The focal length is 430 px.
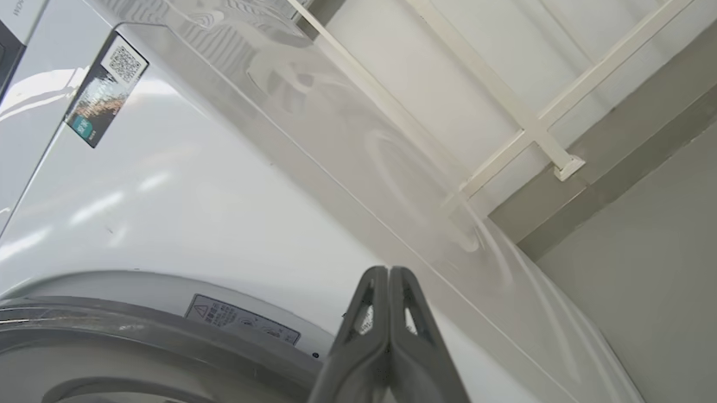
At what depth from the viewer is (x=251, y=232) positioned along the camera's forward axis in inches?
9.79

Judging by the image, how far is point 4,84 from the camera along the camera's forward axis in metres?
0.26

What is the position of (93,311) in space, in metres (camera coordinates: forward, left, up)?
(0.254, 0.158, -0.065)

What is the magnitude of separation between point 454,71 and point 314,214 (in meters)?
0.86

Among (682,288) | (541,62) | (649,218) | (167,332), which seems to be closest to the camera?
(167,332)

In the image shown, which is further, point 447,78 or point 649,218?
point 447,78

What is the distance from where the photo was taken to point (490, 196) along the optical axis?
3.625 ft

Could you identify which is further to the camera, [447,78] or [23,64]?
[447,78]

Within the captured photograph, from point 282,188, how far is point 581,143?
1089 mm

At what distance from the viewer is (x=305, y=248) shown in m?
0.25

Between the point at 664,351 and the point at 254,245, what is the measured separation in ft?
2.17

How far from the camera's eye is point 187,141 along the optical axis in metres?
0.24

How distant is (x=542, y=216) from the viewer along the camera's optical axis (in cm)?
99.7

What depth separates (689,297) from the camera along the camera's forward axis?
25.22 inches

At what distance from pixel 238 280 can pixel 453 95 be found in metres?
0.88

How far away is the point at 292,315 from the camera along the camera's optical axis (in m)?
0.26

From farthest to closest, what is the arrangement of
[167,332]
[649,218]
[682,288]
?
[649,218]
[682,288]
[167,332]

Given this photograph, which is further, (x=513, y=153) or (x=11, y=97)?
(x=513, y=153)

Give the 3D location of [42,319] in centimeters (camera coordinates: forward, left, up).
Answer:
(25.5, 19.0, -7.1)

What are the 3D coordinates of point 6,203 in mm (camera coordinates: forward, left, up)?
(275, 227, -1)

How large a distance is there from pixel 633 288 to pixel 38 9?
34.92 inches

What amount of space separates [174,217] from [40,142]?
0.10 metres

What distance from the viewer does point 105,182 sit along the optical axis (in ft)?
0.84
